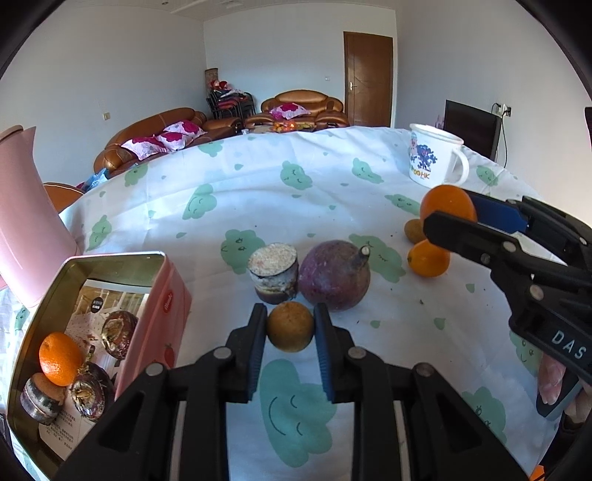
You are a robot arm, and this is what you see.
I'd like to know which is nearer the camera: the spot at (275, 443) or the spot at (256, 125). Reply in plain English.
The spot at (275, 443).

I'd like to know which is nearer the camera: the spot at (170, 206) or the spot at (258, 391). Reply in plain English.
The spot at (258, 391).

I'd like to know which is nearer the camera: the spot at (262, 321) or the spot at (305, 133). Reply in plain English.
The spot at (262, 321).

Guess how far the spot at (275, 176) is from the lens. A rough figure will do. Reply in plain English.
Roughly 33 centimetres.

